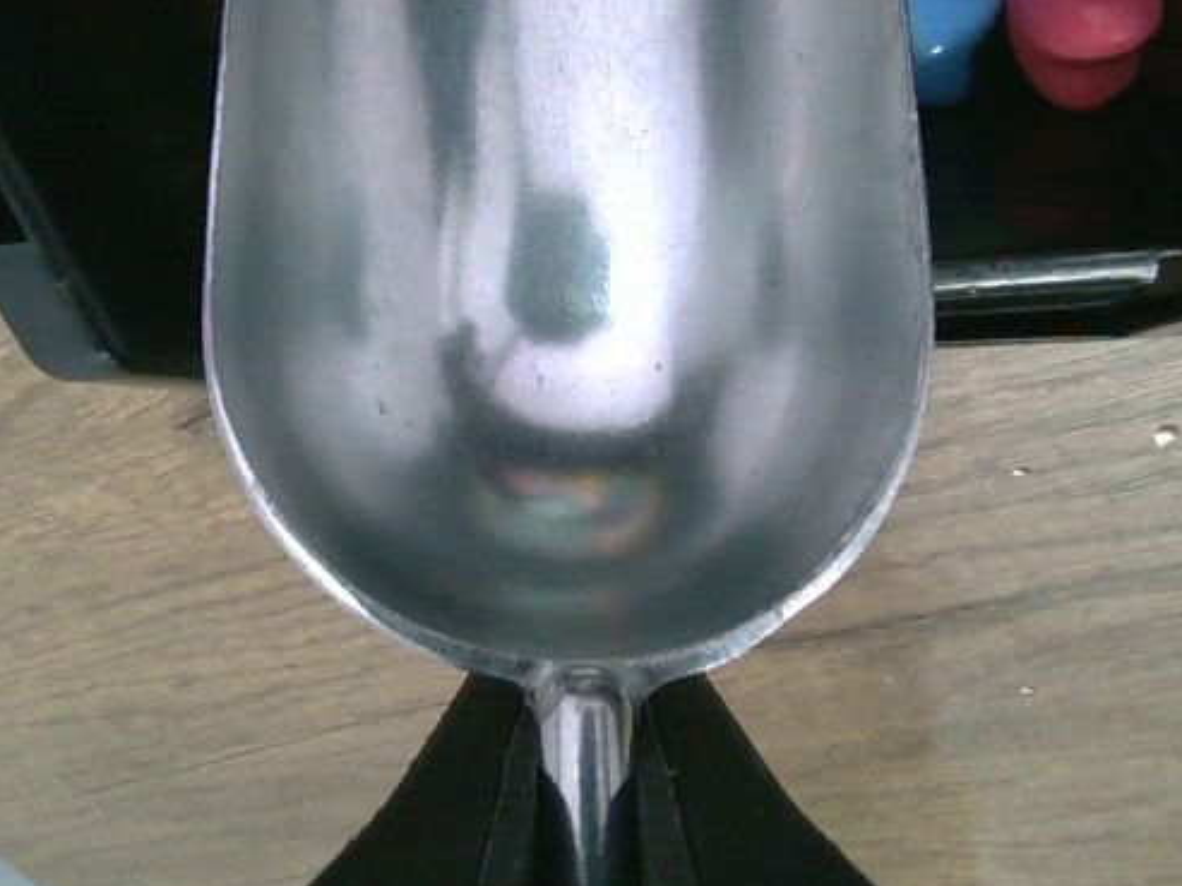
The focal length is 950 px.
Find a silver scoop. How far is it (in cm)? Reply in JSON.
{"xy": [568, 291], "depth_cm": 9.0}
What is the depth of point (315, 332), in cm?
8.2
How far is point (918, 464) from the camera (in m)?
0.174
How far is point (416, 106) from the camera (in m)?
0.091
